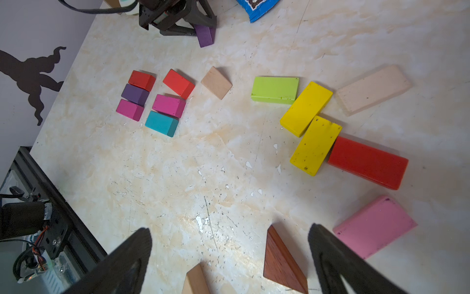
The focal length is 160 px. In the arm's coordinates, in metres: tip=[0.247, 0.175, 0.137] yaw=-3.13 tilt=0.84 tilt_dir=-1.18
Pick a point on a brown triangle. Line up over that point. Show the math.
Brown triangle: at (283, 271)
Spot straight below the gripper: (267, 214)
Error right in the picture: about 0.017 m
Error up in the picture: about -0.044 m
Picture right, in the arm's axes = (cos(yaw), sin(yaw)) = (cos(-3.13), sin(-3.13)) = (-1.000, -0.012)
Picture up, in the arm's axes = (-sin(yaw), cos(yaw)) = (0.012, -1.000)
Move = error right * picture right + error up * picture up = 0.017 * (-1.000, -0.012) + (-0.044) * (0.012, -1.000) = (-0.018, 0.044) m
Goal = tip + move = (0.247, 0.175) + (-0.018, 0.044) = (0.229, 0.219) m
Length of the move = sqrt((-0.018)^2 + 0.044^2) = 0.048 m
Lined up before moving (within 0.02 m)? 0.048 >= 0.02, so no
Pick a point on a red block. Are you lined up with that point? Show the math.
Red block: at (366, 161)
Spot straight below the gripper: (267, 214)
Error right in the picture: about 0.106 m
Error up in the picture: about 0.053 m
Picture right, in the arm's axes = (cos(yaw), sin(yaw)) = (cos(-3.13), sin(-3.13)) = (-1.000, -0.012)
Picture up, in the arm's axes = (-sin(yaw), cos(yaw)) = (0.012, -1.000)
Move = error right * picture right + error up * picture up = 0.106 * (-1.000, -0.012) + 0.053 * (0.012, -1.000) = (-0.105, -0.054) m
Goal = tip + move = (0.247, 0.175) + (-0.105, -0.054) = (0.142, 0.121) m
Length of the move = sqrt((-0.105)^2 + (-0.054)^2) = 0.118 m
Lined up (within 0.02 m)? 0.118 >= 0.02, so no
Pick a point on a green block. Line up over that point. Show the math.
Green block: at (275, 90)
Spot straight below the gripper: (267, 214)
Error right in the picture: about 0.023 m
Error up in the picture: about 0.149 m
Picture right, in the arm's axes = (cos(yaw), sin(yaw)) = (cos(-3.13), sin(-3.13)) = (-1.000, -0.012)
Picture up, in the arm's axes = (-sin(yaw), cos(yaw)) = (0.012, -1.000)
Move = error right * picture right + error up * picture up = 0.023 * (-1.000, -0.012) + 0.149 * (0.012, -1.000) = (-0.021, -0.149) m
Goal = tip + move = (0.247, 0.175) + (-0.021, -0.149) = (0.226, 0.026) m
Length of the move = sqrt((-0.021)^2 + (-0.149)^2) = 0.150 m
Lined up before moving (within 0.02 m)? 0.150 >= 0.02, so no
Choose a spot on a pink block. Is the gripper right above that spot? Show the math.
Pink block: at (377, 225)
Spot straight below the gripper: (267, 214)
Error right in the picture: about 0.105 m
Error up in the picture: about -0.002 m
Picture right, in the arm's axes = (cos(yaw), sin(yaw)) = (cos(-3.13), sin(-3.13)) = (-1.000, -0.012)
Picture up, in the arm's axes = (-sin(yaw), cos(yaw)) = (0.012, -1.000)
Move = error right * picture right + error up * picture up = 0.105 * (-1.000, -0.012) + (-0.002) * (0.012, -1.000) = (-0.105, 0.001) m
Goal = tip + move = (0.247, 0.175) + (-0.105, 0.001) = (0.142, 0.176) m
Length of the move = sqrt((-0.105)^2 + 0.001^2) = 0.105 m
Lined up (within 0.02 m)? 0.105 >= 0.02, so no
